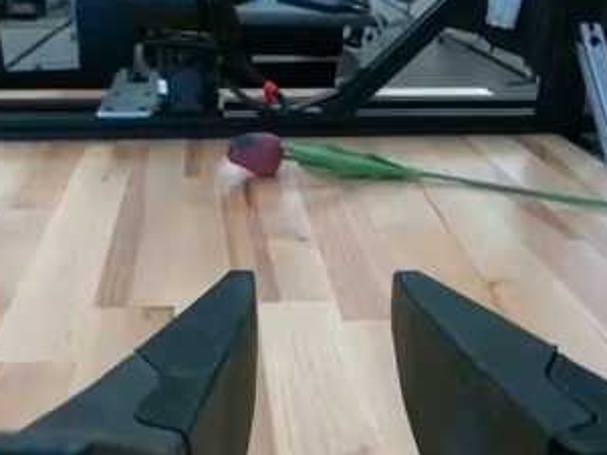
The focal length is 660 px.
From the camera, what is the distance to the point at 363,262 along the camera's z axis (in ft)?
1.322

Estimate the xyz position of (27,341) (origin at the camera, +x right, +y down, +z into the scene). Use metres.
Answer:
(-0.135, 0.055, 0.315)

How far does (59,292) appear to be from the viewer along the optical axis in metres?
0.356

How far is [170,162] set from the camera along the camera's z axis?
534mm

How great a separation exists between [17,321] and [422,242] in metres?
0.247

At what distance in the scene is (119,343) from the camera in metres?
0.318

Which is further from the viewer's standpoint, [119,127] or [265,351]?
[119,127]

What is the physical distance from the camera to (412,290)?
0.098 m

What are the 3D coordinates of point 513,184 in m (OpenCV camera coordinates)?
(0.165, -0.035, 0.524)

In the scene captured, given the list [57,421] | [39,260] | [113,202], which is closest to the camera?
[57,421]

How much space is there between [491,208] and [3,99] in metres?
0.468

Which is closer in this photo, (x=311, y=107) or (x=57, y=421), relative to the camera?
(x=57, y=421)

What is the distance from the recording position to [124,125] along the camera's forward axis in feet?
1.906

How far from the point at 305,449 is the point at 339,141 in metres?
0.375

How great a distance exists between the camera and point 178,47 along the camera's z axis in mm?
575

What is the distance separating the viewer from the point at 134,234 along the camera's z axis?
16.60 inches

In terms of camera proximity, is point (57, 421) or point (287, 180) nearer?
point (57, 421)

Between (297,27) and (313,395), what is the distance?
0.691m

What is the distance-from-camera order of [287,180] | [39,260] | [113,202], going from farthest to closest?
[287,180]
[113,202]
[39,260]

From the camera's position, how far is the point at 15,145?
1.808ft

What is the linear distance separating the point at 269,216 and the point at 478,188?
17.2 cm

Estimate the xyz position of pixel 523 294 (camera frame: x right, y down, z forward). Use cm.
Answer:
(12.3, 3.7, 37.7)

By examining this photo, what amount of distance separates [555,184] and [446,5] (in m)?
0.194
